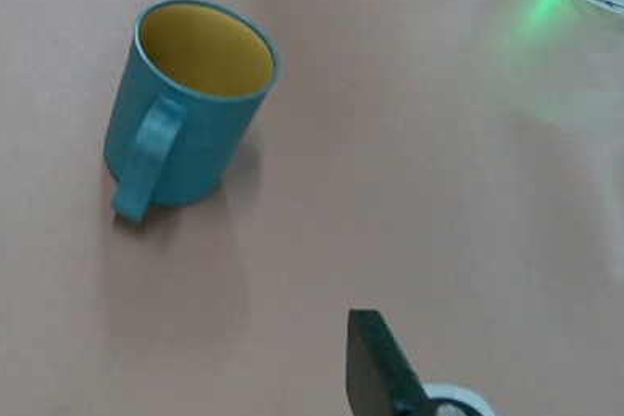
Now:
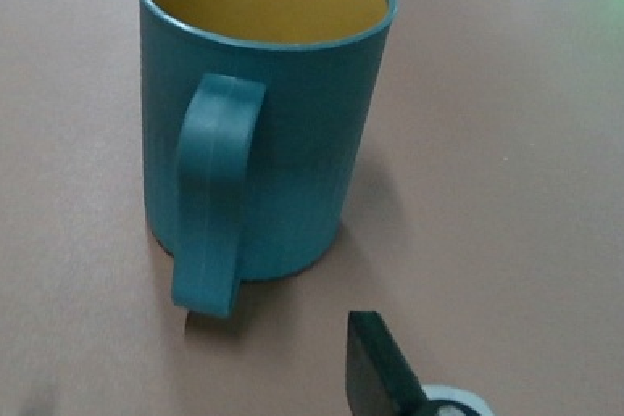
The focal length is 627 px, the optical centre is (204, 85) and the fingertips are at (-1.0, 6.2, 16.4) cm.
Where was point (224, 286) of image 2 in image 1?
[142, 204]
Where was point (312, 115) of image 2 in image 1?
[211, 129]
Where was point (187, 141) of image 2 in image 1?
[141, 133]
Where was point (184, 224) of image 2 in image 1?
[129, 171]
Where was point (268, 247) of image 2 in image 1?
[171, 187]
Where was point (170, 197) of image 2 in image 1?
[123, 154]
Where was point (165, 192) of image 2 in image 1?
[121, 148]
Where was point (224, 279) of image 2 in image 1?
[143, 201]
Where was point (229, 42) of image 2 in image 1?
[175, 86]
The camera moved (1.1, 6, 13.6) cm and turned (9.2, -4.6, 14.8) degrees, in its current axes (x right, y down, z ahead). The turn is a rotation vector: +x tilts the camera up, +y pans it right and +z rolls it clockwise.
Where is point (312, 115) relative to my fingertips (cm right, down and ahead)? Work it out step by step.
In image 1: (211, 129)
Lens distortion: small
Corrected for the turn = (211, 129) rotated by (-9.2, 4.6, -14.8) degrees = (286, 222)
Shift in y = 222 - 115 = 107 px
Pixels from centre = 222 - 85 = 137 px
Depth = (focal length * move down - pixels from centre * move ahead) / shift = (627 * 6 - 137 * 13.6) / 107 = (3762 - 1863.2) / 107 = 1898.8 / 107 = 17.7 cm
Right of the camera = (x - centre x) * depth / focal length = (312 - 204) * 17.7 / 627 = 3.0 cm
Down from the camera = (y - centre y) * depth / focal length = (115 - 85) * 17.7 / 627 = 0.8 cm
Offset = (right, down, depth) - fingertips = (3.0, 0.8, 17.7) - (-1.0, 6.2, 16.4) = (4.0, -5.4, 1.3) cm
Between the fingers? no
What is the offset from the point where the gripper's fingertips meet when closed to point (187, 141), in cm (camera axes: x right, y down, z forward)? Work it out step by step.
In image 1: (141, 133)
Lens distortion: small
Corrected for the turn = (141, 133) rotated by (-9.2, 4.6, -14.8) degrees = (218, 243)
Shift in y = 243 - 141 = 102 px
Pixels from centre = 243 - 85 = 158 px
Depth = (focal length * move down - pixels from centre * move ahead) / shift = (627 * 6 - 158 * 13.6) / 102 = (3762 - 2148.8) / 102 = 1613.2 / 102 = 15.8 cm
Right of the camera = (x - centre x) * depth / focal length = (187 - 204) * 15.8 / 627 = -0.4 cm
Down from the camera = (y - centre y) * depth / focal length = (141 - 85) * 15.8 / 627 = 1.4 cm
Offset = (right, down, depth) - fingertips = (-0.4, 1.4, 15.8) - (-1.0, 6.2, 16.4) = (0.6, -4.8, -0.6) cm
Between the fingers? no
